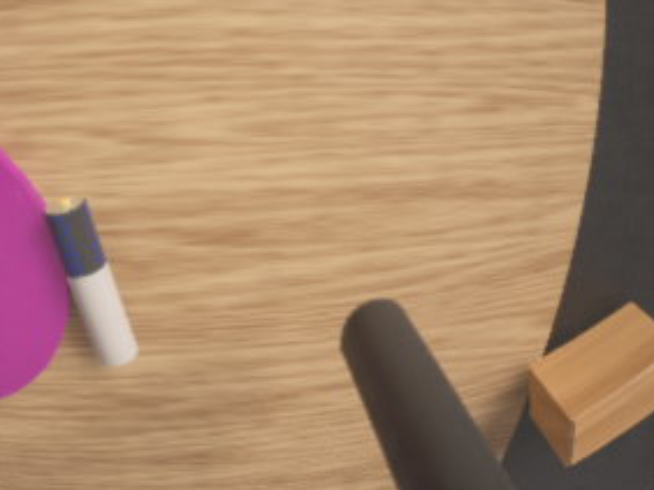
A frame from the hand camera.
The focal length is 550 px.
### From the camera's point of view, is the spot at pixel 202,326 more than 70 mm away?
Yes

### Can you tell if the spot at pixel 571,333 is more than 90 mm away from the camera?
Yes

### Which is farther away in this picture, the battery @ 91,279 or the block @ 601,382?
The block

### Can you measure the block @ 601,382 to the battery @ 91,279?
155 mm

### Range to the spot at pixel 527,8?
125 mm

